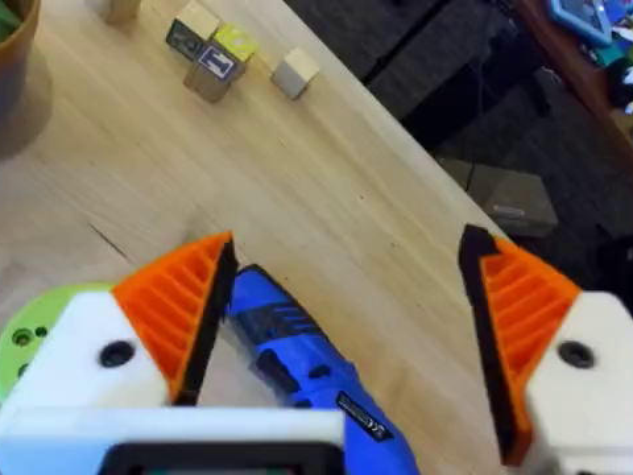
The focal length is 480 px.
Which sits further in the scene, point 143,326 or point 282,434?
point 143,326

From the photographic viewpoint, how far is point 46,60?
352 mm

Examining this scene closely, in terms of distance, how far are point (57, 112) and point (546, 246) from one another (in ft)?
7.347

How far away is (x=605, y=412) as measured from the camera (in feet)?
0.328

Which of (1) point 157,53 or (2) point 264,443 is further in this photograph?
(1) point 157,53

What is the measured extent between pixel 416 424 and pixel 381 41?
1902mm

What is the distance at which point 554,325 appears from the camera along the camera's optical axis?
0.416 ft

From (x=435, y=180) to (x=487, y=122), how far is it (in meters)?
1.989

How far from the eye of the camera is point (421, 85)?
2118 millimetres

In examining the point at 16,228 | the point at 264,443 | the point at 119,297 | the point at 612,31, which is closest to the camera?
the point at 264,443

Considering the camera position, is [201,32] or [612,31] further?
[612,31]

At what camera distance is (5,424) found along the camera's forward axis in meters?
0.099

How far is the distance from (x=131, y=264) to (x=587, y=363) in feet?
0.946

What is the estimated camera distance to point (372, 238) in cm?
45.3

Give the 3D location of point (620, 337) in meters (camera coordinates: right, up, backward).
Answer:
(0.076, -0.025, -0.118)

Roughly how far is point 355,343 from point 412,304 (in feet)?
0.256

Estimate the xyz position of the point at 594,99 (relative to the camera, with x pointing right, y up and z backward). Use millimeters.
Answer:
(673, 335, -1139)

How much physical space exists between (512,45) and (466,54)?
4.213ft

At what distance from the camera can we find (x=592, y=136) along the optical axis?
291.0cm

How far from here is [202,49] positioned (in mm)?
404

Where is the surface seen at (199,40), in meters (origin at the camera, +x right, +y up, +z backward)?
(-0.096, 0.163, -0.399)

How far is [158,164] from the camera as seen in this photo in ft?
1.207

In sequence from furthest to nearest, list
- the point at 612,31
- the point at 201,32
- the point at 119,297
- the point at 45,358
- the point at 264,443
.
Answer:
the point at 612,31, the point at 201,32, the point at 119,297, the point at 45,358, the point at 264,443
